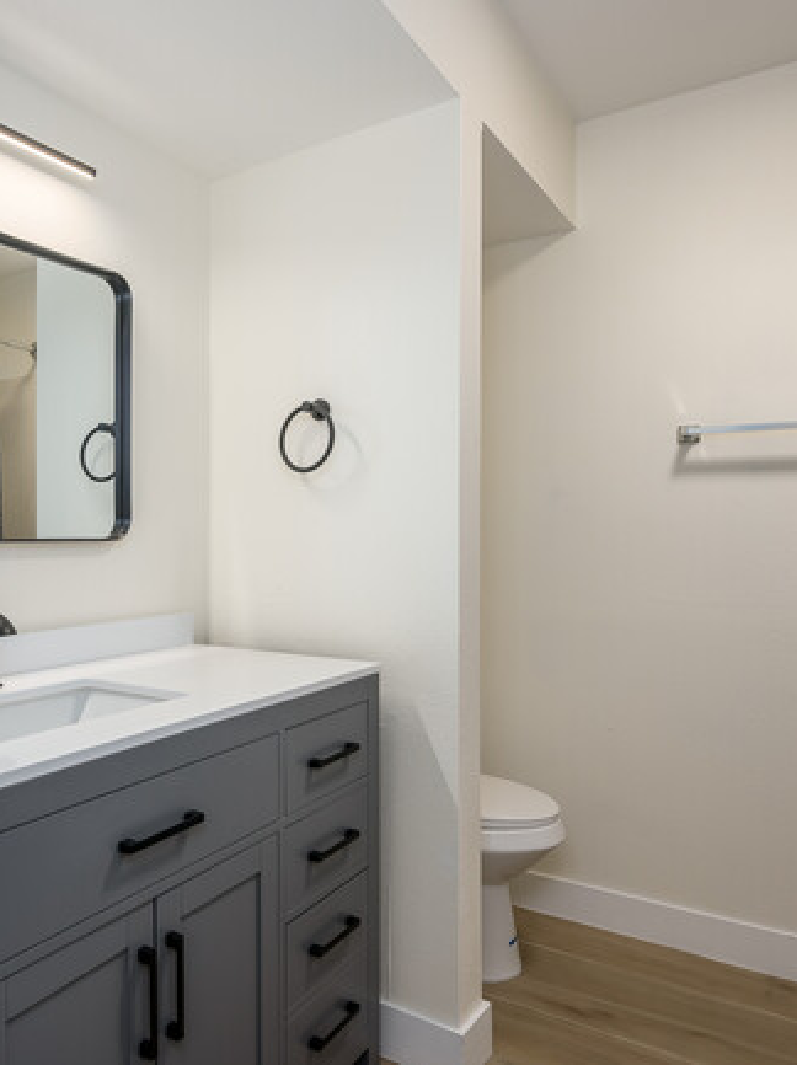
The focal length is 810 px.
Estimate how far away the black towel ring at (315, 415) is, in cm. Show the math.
Edges: (307, 399), (307, 474)
True span ≈ 19.1 cm
Span in the image = 474 − 399 = 75 px
Distance from the camera = focal length × true span / span in the image = 810 × 19.1 / 75 = 206.3 cm
